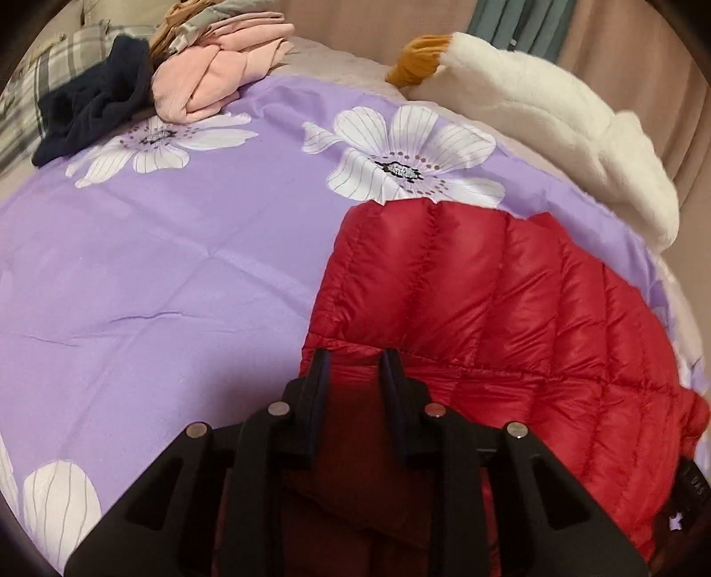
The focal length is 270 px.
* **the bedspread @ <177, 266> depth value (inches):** 5.0
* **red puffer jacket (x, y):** <489, 302>
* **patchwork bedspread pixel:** Not visible.
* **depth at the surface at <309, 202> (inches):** 7.0
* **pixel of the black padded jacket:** Not in this picture.
